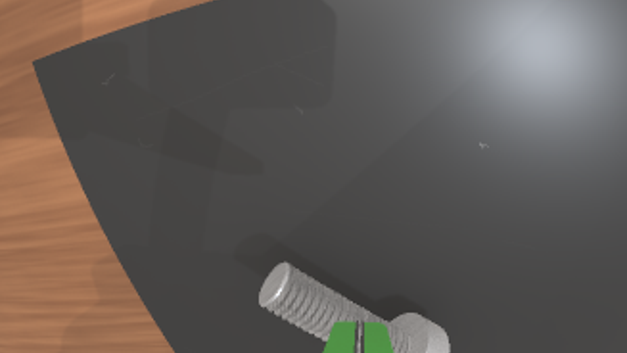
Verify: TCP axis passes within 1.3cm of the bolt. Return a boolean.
false

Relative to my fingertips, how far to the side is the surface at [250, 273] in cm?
left 4.8cm

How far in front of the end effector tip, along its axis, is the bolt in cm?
about 4.7cm

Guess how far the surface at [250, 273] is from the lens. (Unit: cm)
about 18.2cm

